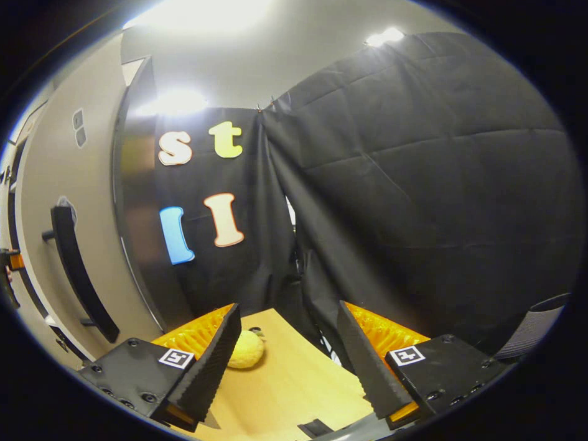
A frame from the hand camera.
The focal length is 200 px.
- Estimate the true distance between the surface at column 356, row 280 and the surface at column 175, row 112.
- 137.7 centimeters
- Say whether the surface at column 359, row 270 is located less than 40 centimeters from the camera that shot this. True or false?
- false
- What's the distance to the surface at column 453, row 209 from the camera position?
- 43.9 centimeters
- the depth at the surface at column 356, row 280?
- 75.3 centimeters
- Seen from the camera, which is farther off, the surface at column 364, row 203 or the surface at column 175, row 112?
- the surface at column 175, row 112
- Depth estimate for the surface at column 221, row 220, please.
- 97.7 centimeters
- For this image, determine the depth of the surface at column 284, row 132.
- 101.6 centimeters
